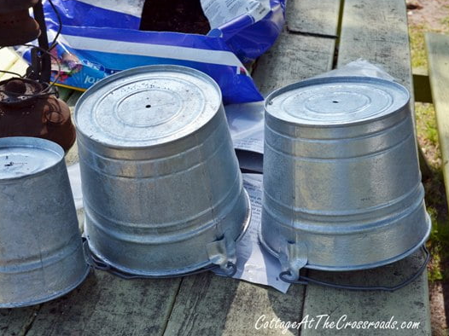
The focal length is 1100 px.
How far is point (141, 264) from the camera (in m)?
1.890
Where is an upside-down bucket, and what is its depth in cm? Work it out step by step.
Position in the image: (160, 173)
Endpoints: (137, 67), (180, 274)
Apparent span = sqrt((180 - 137)**2 + (274 - 67)**2) = 211 px
True span ~ 35.6 cm
Depth = focal length * true span / apparent span = 1100 * 35.6 / 211 = 185.6 cm
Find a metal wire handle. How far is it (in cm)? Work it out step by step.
Position in the image: (128, 275)
Endpoints: (87, 262), (232, 275)
Apparent span = sqrt((232 - 87)**2 + (275 - 262)**2) = 146 px
True span ~ 25.5 cm
Depth = focal length * true span / apparent span = 1100 * 25.5 / 146 = 192.1 cm
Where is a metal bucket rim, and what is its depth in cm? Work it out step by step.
Position in the image: (355, 266)
Endpoints: (265, 249), (427, 239)
Apparent span = sqrt((427 - 265)**2 + (249 - 239)**2) = 162 px
True span ~ 27.3 cm
Depth = focal length * true span / apparent span = 1100 * 27.3 / 162 = 185.4 cm
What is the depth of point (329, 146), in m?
1.762
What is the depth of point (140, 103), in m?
1.877
